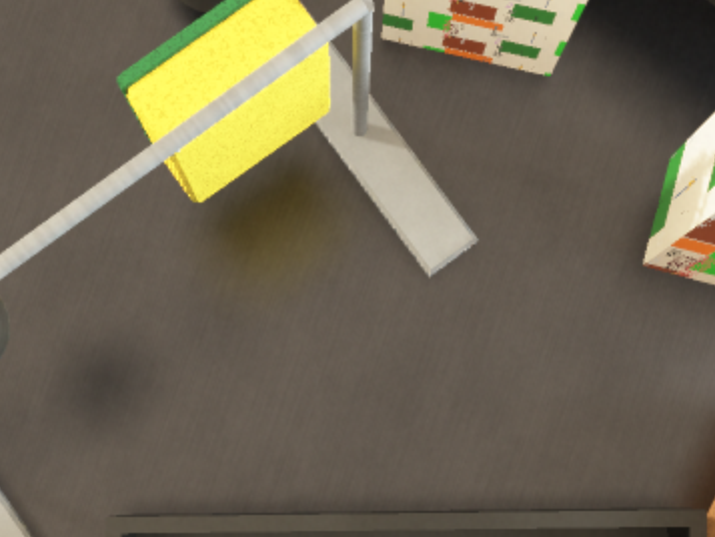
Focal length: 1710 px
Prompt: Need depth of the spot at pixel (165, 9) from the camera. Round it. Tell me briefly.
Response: The spot at pixel (165, 9) lies at roughly 88 cm from the camera.

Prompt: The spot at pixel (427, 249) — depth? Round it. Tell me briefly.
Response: In camera coordinates, the spot at pixel (427, 249) has a depth of 86 cm.

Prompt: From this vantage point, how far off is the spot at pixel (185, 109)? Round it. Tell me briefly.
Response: From the lens, the spot at pixel (185, 109) is about 64 cm away.

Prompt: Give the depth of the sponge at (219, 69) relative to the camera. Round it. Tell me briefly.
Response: The sponge at (219, 69) has a depth from the camera of 65 cm.

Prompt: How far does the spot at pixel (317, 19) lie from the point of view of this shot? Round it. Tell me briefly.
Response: In this image, the depth of the spot at pixel (317, 19) is roughly 88 cm.

